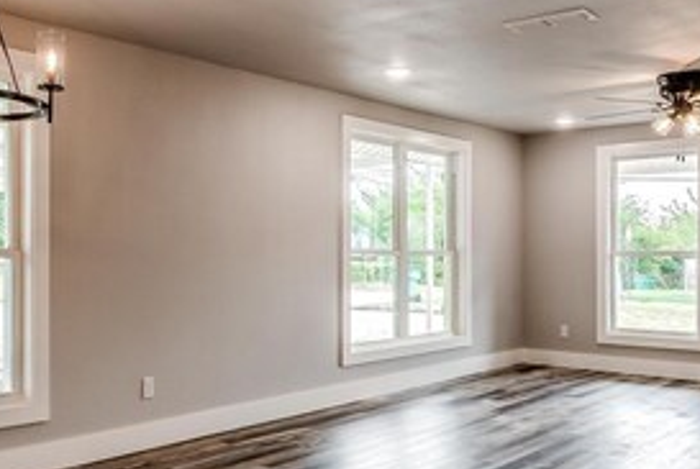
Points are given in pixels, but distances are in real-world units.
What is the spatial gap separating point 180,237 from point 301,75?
4.96 feet

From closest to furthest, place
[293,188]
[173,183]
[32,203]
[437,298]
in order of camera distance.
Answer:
[32,203] → [173,183] → [293,188] → [437,298]

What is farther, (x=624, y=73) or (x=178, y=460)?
(x=624, y=73)

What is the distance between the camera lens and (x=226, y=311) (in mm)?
5410

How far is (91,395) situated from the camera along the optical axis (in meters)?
4.52

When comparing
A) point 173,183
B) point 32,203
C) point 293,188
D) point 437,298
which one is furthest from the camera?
point 437,298

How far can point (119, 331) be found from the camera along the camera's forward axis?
4.70 m

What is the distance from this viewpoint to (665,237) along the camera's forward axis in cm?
805

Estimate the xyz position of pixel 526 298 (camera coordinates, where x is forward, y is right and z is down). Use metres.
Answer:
(8.82, 1.82, 0.68)

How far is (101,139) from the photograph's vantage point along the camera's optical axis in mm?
4627

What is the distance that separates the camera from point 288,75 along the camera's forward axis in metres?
5.80

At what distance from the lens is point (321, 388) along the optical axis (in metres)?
6.13

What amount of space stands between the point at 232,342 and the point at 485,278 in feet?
11.5

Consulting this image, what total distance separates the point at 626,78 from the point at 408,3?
2.44 metres

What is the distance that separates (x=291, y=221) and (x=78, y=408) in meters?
2.14

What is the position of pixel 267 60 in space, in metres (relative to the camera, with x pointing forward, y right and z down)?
(5.33, -0.55, -1.12)

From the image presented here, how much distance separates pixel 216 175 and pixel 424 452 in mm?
2191

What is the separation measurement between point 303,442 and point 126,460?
1086 mm

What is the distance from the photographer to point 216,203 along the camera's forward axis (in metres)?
5.37

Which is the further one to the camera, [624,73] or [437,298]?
[437,298]

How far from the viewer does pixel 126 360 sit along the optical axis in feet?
15.5

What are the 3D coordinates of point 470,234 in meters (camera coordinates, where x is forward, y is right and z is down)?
(7.96, 1.12, 0.01)

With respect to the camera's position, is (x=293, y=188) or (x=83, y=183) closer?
(x=83, y=183)
